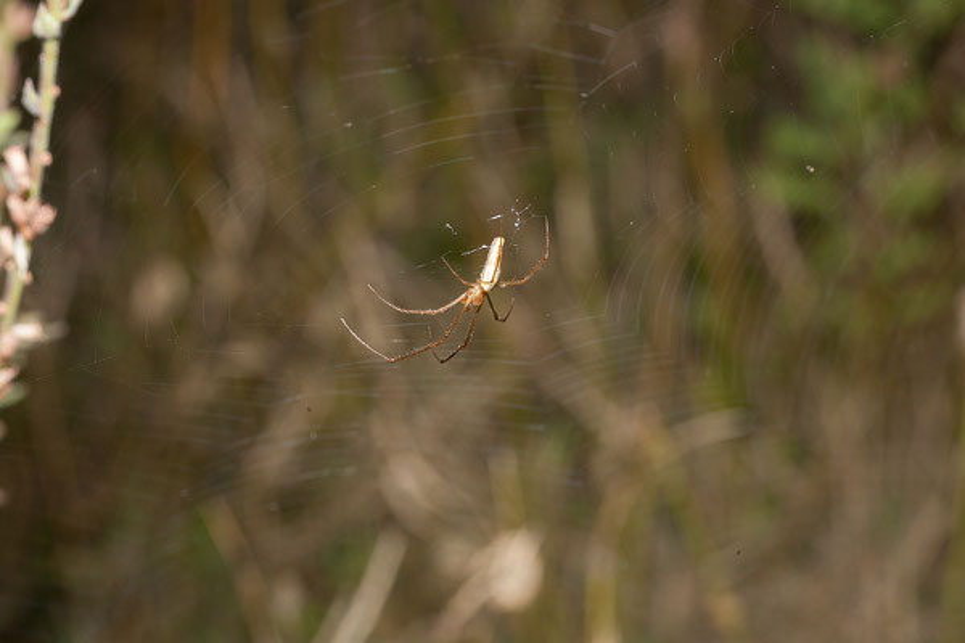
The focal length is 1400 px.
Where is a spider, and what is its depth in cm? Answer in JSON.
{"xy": [465, 299], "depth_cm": 18.7}
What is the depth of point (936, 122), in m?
0.247
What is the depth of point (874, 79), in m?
0.244
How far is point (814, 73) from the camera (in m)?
0.246
